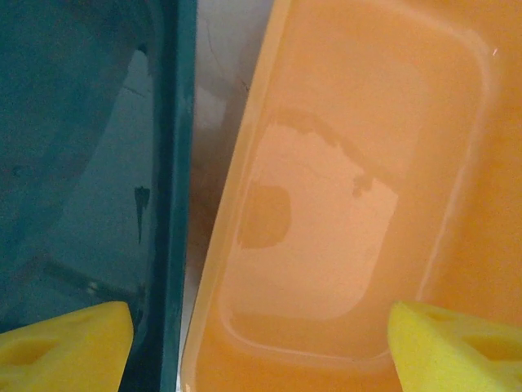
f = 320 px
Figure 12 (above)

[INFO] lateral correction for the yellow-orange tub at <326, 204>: right
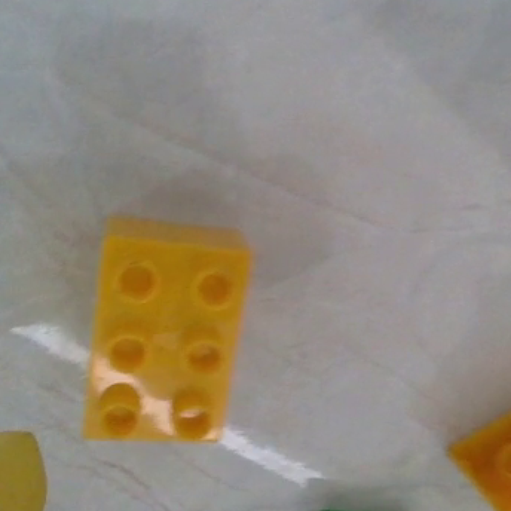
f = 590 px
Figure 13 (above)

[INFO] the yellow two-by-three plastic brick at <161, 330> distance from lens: 5.0 inches
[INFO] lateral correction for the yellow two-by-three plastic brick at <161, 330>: left: 1.1 inches
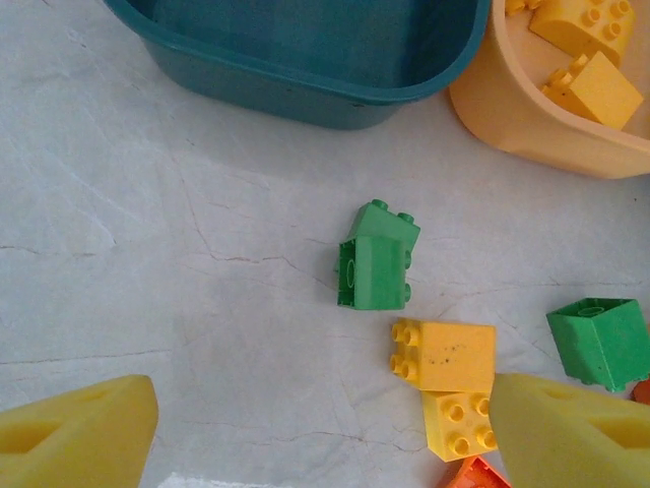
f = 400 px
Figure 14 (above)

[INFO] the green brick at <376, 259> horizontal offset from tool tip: right: 0.9 inches
